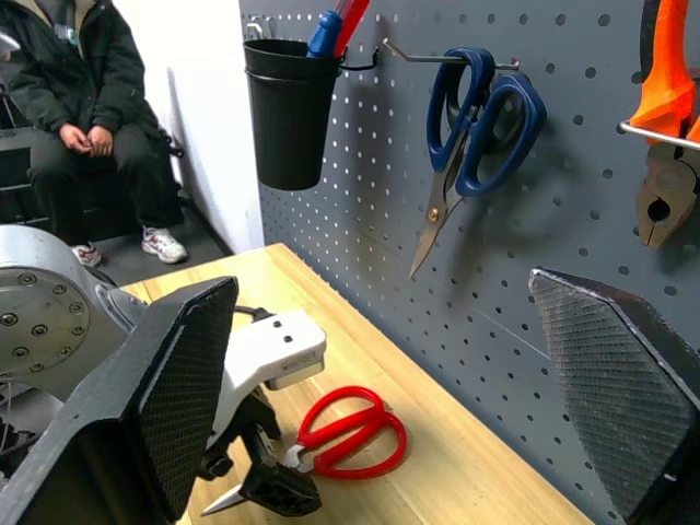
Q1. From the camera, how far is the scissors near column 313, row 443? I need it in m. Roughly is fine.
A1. 0.37 metres

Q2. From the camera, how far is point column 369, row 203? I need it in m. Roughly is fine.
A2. 0.46 metres

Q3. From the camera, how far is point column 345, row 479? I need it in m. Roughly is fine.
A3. 0.35 metres

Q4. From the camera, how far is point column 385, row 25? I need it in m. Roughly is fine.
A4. 0.36 metres

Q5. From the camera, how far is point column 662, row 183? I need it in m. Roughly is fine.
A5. 0.20 metres

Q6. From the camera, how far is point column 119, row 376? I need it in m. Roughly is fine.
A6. 0.06 metres

